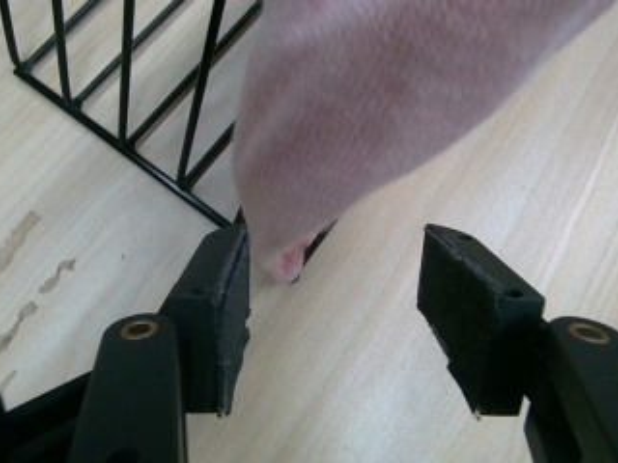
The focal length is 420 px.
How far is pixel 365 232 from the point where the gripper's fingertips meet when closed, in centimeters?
8.5

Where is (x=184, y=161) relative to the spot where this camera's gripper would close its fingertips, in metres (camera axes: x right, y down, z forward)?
(-0.058, -0.036, 0.057)

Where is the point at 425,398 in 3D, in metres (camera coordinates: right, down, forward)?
(0.051, 0.073, 0.184)

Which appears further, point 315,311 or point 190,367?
point 315,311

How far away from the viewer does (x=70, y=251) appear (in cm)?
17.9

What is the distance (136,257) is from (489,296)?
152 mm

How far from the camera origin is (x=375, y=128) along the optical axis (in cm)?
8.6

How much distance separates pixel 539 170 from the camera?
0.213 m

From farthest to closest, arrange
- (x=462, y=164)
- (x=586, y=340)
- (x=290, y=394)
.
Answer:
(x=462, y=164)
(x=290, y=394)
(x=586, y=340)

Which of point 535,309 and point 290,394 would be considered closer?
point 535,309

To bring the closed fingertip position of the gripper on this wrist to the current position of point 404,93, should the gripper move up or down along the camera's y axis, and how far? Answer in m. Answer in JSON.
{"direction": "up", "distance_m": 0.033}

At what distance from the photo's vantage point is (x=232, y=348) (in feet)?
0.277

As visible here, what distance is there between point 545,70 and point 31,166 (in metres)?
0.262

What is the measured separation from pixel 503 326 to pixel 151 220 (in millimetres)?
155

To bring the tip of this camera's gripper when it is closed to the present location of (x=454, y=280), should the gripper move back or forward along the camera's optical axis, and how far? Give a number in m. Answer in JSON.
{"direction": "back", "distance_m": 0.024}

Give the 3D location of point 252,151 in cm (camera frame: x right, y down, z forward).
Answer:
(-1.5, -2.0, 10.7)

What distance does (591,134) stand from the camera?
221 millimetres

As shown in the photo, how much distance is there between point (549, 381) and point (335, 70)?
66 millimetres

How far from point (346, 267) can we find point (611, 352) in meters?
0.131

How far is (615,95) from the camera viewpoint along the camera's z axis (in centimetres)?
22.7

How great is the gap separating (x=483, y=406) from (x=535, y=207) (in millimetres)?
158

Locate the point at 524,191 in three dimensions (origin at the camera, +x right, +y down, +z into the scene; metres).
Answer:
(0.107, -0.020, 0.210)

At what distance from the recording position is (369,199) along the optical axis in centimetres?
20.0

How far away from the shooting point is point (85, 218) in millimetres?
183

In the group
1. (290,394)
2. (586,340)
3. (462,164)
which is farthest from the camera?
(462,164)

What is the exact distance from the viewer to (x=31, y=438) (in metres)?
0.059
